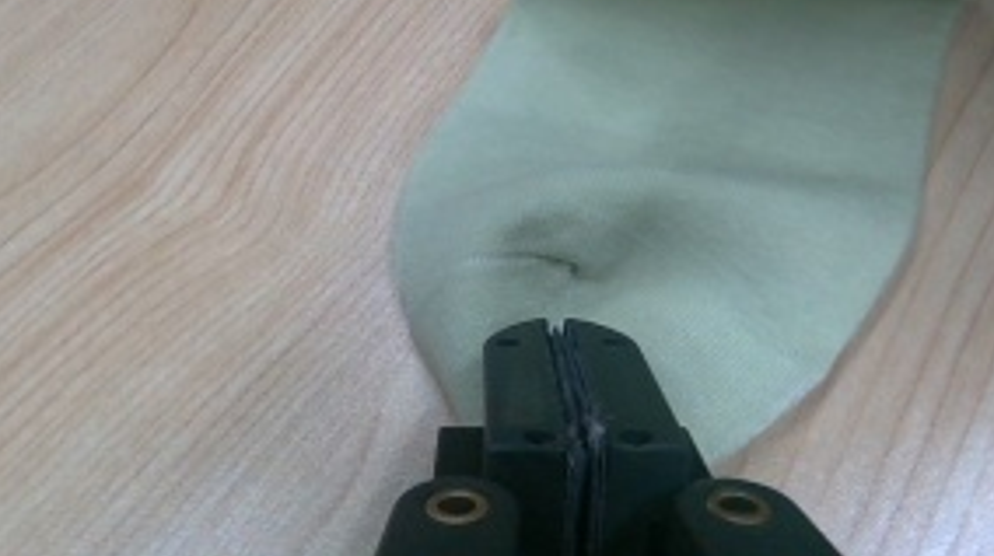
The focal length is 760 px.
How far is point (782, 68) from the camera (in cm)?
13.9
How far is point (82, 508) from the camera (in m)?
0.114
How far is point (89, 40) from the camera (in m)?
0.156
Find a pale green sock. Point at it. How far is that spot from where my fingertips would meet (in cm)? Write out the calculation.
Where the fingertips would meet: pixel (548, 414), depth ≈ 11.4 cm
Pale green sock: pixel (666, 187), depth ≈ 11.1 cm
Forward = object depth − fingertip depth = 11.1 − 11.4 = -0.3 cm
Right of the fingertips ≈ 1.7 cm
Down from the fingertips ≈ -3.4 cm
Straight-line distance = √(forward² + right² + down²) = √((-0.3)² + 1.7² + (-3.4)²) = 3.8 cm
